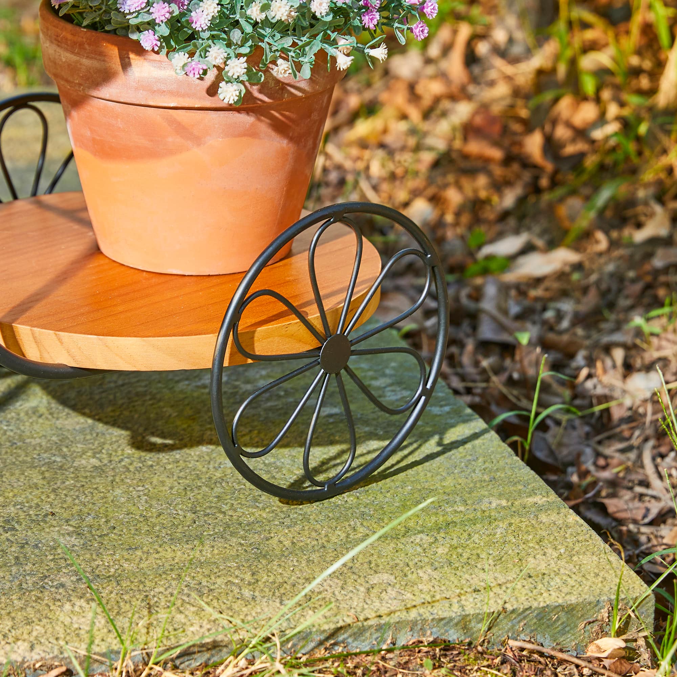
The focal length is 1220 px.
Prompt: Tell me the distance between the curved metal loop at (324,375) and the twig at (652,470). Give it in cm.
Response: 22.3

Prompt: Which is closest to the camera between the dry brown leaf at (541,264) and the curved metal loop at (324,375)?
Response: curved metal loop

Prompt: What's the 3D distance the grass blade at (93,591) to the point at (565,396)? Give it in cm.
Response: 34.5

Prompt: Estimate the camera's range to the round hub cap. Give it in cm.
Response: 56.7

Prompt: Give me the range from the camera to the grass blade at (93,591). Give it in cm.
Response: 52.3

Prompt: Calculate the distance from the dry brown leaf at (541,264) to the round hub cap at (335,353). Give it in cm.
Response: 36.9

